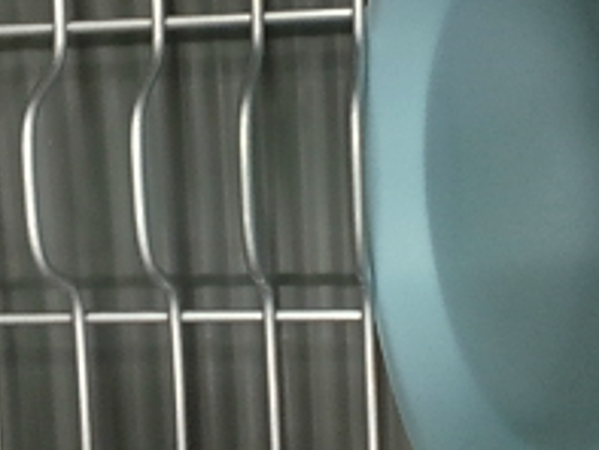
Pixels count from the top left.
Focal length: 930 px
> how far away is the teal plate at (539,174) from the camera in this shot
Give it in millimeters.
224
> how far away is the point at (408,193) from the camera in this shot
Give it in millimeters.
267
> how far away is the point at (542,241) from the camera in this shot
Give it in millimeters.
225
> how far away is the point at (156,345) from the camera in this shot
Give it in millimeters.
317
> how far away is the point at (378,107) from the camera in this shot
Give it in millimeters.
266
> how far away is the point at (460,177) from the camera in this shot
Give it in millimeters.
252
